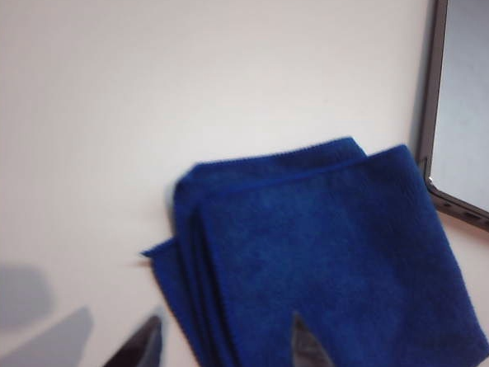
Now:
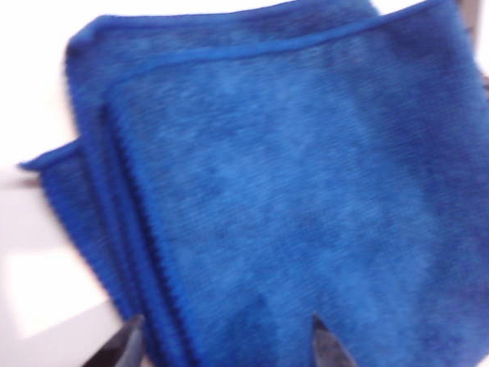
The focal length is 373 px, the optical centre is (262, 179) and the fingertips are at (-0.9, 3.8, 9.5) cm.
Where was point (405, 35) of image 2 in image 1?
[377, 169]
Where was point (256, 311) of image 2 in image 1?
[282, 349]
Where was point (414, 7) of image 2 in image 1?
[382, 153]
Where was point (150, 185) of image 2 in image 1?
[220, 265]
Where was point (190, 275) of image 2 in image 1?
[242, 323]
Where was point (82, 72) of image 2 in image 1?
[183, 197]
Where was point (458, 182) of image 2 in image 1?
[417, 264]
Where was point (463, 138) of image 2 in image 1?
[419, 234]
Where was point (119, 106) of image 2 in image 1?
[204, 217]
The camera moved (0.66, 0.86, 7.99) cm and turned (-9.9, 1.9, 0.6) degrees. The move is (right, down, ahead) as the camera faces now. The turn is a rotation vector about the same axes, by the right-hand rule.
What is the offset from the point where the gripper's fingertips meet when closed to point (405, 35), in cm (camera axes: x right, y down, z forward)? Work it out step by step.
In image 1: (377, 169)
Lens distortion: small
Corrected for the turn = (377, 169) rotated by (9.9, -1.9, -0.6) degrees = (365, 103)
Shift in y = 103 - 35 = 68 px
Pixels from centre = 103 - 179 = -76 px
Depth = (focal length * move down - pixels from centre * move ahead) / shift = (373 * 0.86 - (-76) * 7.99) / 68 = (320.78 - (-607.24)) / 68 = 928.02 / 68 = 13.6 cm
Right of the camera = (x - centre x) * depth / focal length = (405 - 262) * 13.6 / 373 = 5.2 cm
Down from the camera = (y - centre y) * depth / focal length = (35 - 179) * 13.6 / 373 = -5.3 cm
Offset = (right, down, depth) - fingertips = (5.2, -5.3, 13.6) - (-0.9, 3.8, 9.5) = (6.1, -9.1, 4.1) cm
Between the fingers? no
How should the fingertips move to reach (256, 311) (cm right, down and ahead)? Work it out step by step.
In image 1: (282, 349)
Lens distortion: small
Corrected for the turn = (282, 349) rotated by (9.9, -1.9, -0.6) degrees = (270, 276)
Shift in y = 276 - 311 = -35 px
Pixels from centre = 276 - 179 = 97 px
Depth = (focal length * move down - pixels from centre * move ahead) / shift = (373 * 0.86 - 97 * 7.99) / (-35) = (320.78 - 775.03) / (-35) = -454.25 / (-35) = 13.0 cm
Right of the camera = (x - centre x) * depth / focal length = (256 - 262) * 13.0 / 373 = -0.2 cm
Down from the camera = (y - centre y) * depth / focal length = (311 - 179) * 13.0 / 373 = 4.6 cm
Offset = (right, down, depth) - fingertips = (-0.2, 4.6, 13.0) - (-0.9, 3.8, 9.5) = (0.7, 0.8, 3.5) cm
Between the fingers? no
